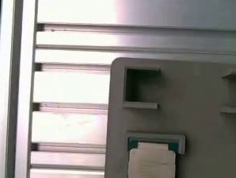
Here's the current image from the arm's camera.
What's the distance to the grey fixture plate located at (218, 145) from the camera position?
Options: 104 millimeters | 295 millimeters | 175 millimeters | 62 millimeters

295 millimeters

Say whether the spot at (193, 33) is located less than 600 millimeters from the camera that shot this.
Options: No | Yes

Yes

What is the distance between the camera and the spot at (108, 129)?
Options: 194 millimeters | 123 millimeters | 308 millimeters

308 millimeters

